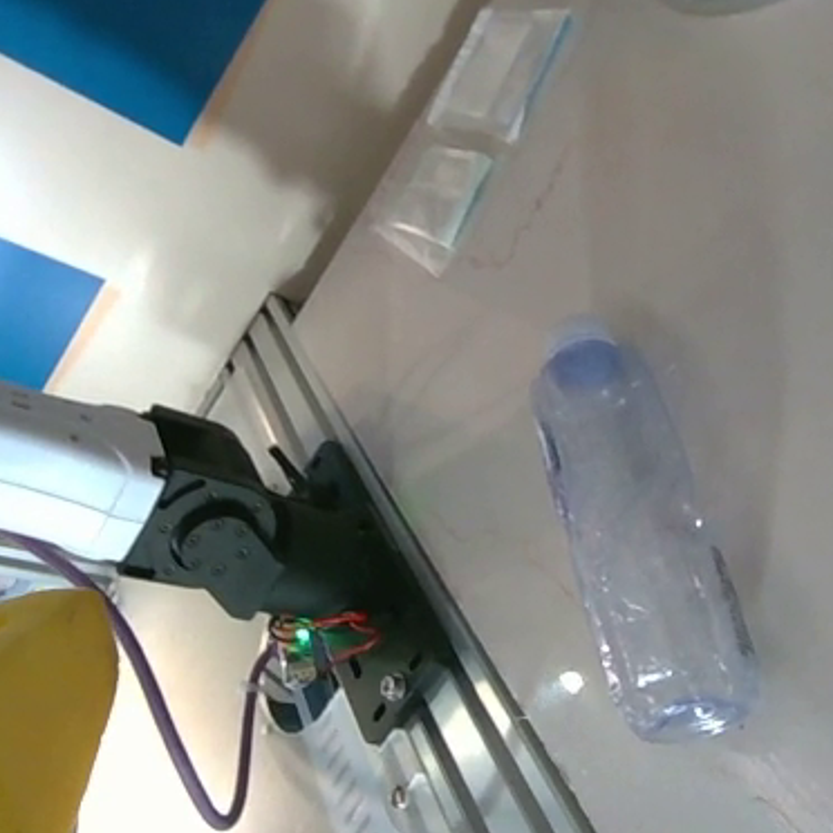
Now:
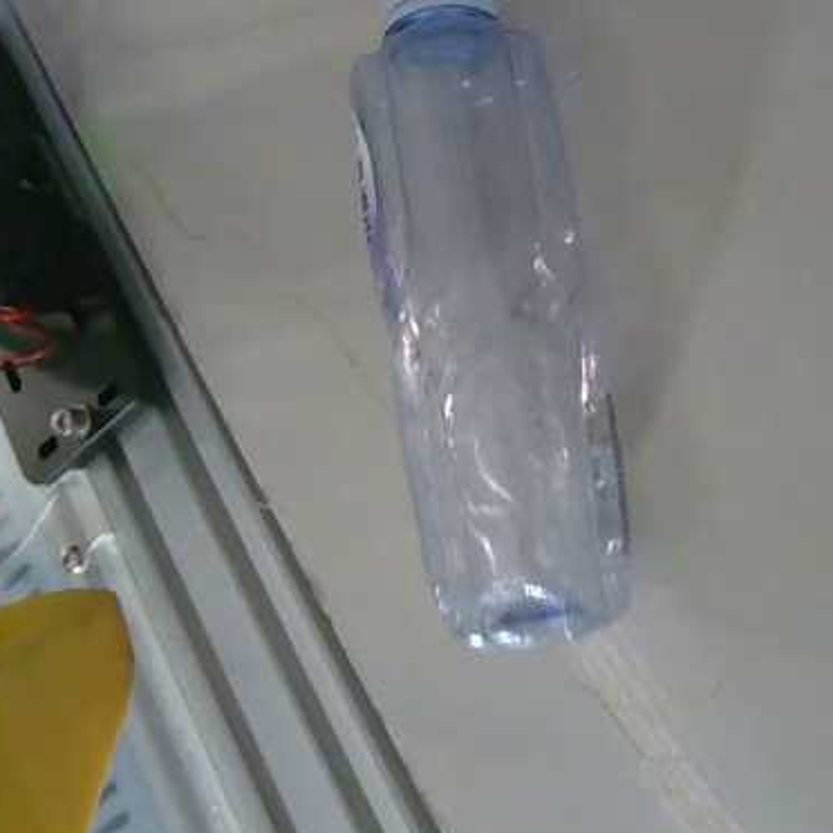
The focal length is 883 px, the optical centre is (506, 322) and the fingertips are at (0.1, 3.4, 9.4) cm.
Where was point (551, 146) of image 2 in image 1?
[656, 407]
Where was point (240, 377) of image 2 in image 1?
[499, 626]
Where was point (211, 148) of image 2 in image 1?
[469, 482]
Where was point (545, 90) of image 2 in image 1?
[649, 377]
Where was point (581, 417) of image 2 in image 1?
[700, 564]
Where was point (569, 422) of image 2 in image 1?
[685, 565]
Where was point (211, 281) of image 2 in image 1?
[476, 565]
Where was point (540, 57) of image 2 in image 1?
[642, 358]
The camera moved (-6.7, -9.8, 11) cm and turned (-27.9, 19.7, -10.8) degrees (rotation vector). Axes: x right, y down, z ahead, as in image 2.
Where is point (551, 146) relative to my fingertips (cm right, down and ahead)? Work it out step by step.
Same point in image 1: (656, 407)
Lens distortion: small
With the camera's turn undone = (656, 407) rotated by (27.9, -19.7, 10.8) degrees = (368, -45)
Disparity in y = -45 − 146 = -191 px
Pixels from centre = -45 − 322 = -367 px
Depth = (focal length × move down − pixels from centre × move ahead) ÷ disparity = (883 × (-9.8) − (-367) × 11) ÷ (-191) = (-8653.4 − (-4037)) ÷ (-191) = -4616.4 ÷ (-191) = 24.2 cm
Right of the camera = (x − centre x) × depth ÷ focal length = (551 − 506) × 24.2 ÷ 883 = 1.2 cm
Down from the camera = (y − centre y) × depth ÷ focal length = (146 − 322) × 24.2 ÷ 883 = -4.8 cm
Offset = (right, down, depth) − fingertips = (1.2, -4.8, 24.2) − (0.1, 3.4, 9.4) = (1.1, -8.2, 14.8) cm
If I closed now, would that point be between the fingertips? no
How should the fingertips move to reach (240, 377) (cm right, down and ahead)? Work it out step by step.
Same point in image 1: (499, 626)
Lens distortion: small
With the camera's turn undone = (499, 626) rotated by (27.9, -19.7, 10.8) degrees = (167, 150)
Disparity in y = 150 − 377 = -227 px
Pixels from centre = 150 − 322 = -172 px
Depth = (focal length × move down − pixels from centre × move ahead) ÷ disparity = (883 × (-9.8) − (-172) × 11) ÷ (-227) = (-8653.4 − (-1892)) ÷ (-227) = -6761.4 ÷ (-227) = 29.8 cm
Right of the camera = (x − centre x) × depth ÷ focal length = (240 − 506) × 29.8 ÷ 883 = -9.0 cm
Down from the camera = (y − centre y) × depth ÷ focal length = (377 − 322) × 29.8 ÷ 883 = 1.9 cm
Offset = (right, down, depth) − fingertips = (-9.0, 1.9, 29.8) − (0.1, 3.4, 9.4) = (-9.1, -1.5, 20.4) cm
If I closed now, would that point be between the fingertips? no
